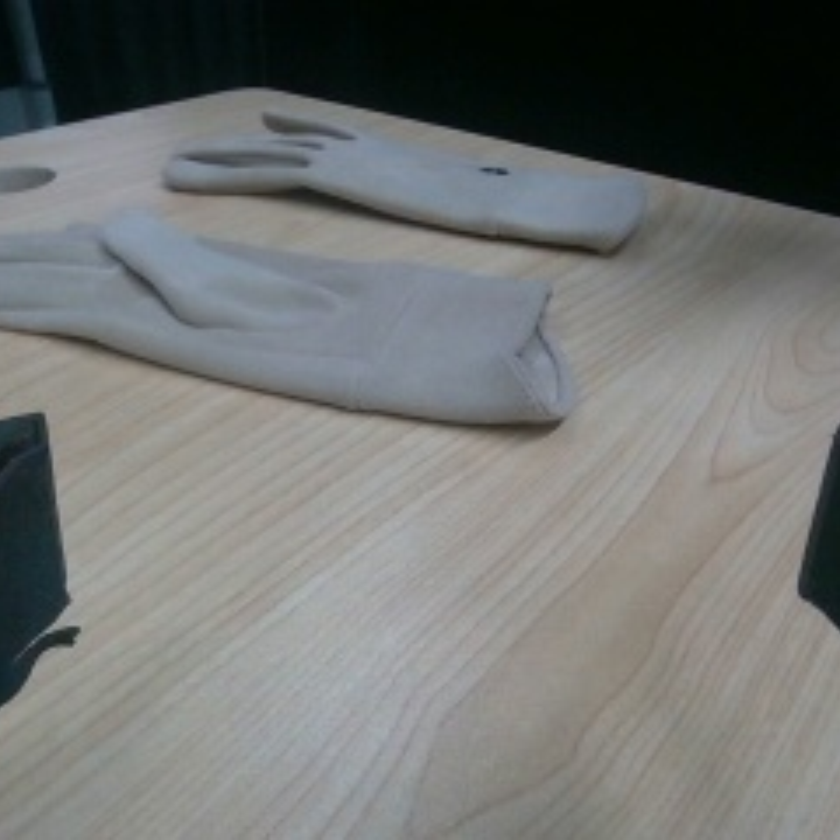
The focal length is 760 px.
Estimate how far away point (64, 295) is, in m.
0.281
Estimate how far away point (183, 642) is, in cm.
16.1
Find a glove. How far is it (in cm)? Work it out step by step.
Location: (435, 187)
Opposite edges: (190, 146), (640, 212)
Apparent size = sqrt((640 - 190)^2 + (212 - 146)^2) = 455 px
Real size ≈ 23.4 cm
Depth = focal length * real size / apparent size = 760 * 23.4 / 455 = 39.1 cm
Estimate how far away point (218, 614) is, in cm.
16.8
